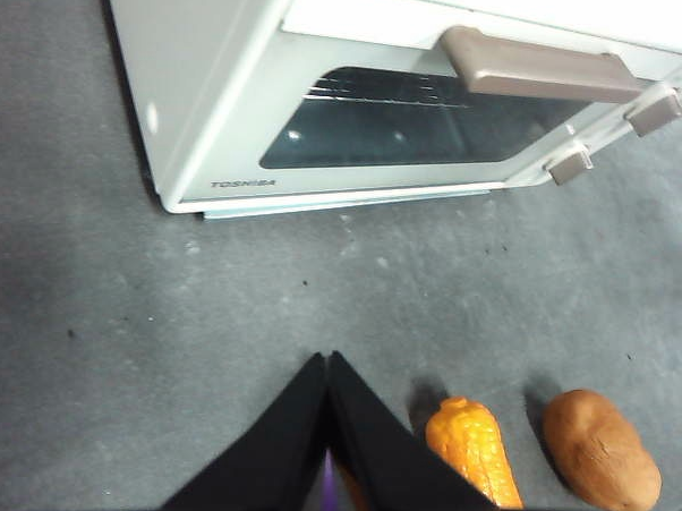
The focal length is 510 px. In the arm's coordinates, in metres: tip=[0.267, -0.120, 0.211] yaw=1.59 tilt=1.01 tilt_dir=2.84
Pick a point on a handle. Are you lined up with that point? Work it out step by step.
Handle: at (492, 65)
Going straight down, the gripper lands at: (167, 483)
Gap right in the picture ≈ 0.072 m
Gap up in the picture ≈ 0.138 m
Picture right, in the arm's axes = (cos(yaw), sin(yaw)) = (cos(1.59), sin(1.59)) = (-0.019, 1.000)
Picture up, in the arm's axes = (-sin(yaw), cos(yaw)) = (-1.000, -0.019)
Move = gap right * picture right + gap up * picture up = 0.072 * (-0.019, 1.000) + 0.138 * (-1.000, -0.019) = (-0.139, 0.069) m
Target = tip + move = (0.267, -0.120) + (-0.139, 0.069) = (0.128, -0.051) m
Distance to move = sqrt((-0.139)^2 + 0.069^2) = 0.155 m
Lined up (within 0.02 m)? 0.155 >= 0.02, so no
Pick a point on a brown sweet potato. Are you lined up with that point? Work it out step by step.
Brown sweet potato: at (599, 456)
Going straight down, the gripper lands at: (167, 483)
Gap right in the picture ≈ 0.284 m
Gap up in the picture ≈ 0.029 m
Picture right, in the arm's axes = (cos(yaw), sin(yaw)) = (cos(1.59), sin(1.59)) = (-0.019, 1.000)
Picture up, in the arm's axes = (-sin(yaw), cos(yaw)) = (-1.000, -0.019)
Move = gap right * picture right + gap up * picture up = 0.284 * (-0.019, 1.000) + 0.029 * (-1.000, -0.019) = (-0.034, 0.283) m
Target = tip + move = (0.267, -0.120) + (-0.034, 0.283) = (0.233, 0.163) m
Distance to move = sqrt((-0.034)^2 + 0.283^2) = 0.285 m
Lined up (within 0.02 m)? 0.285 >= 0.02, so no
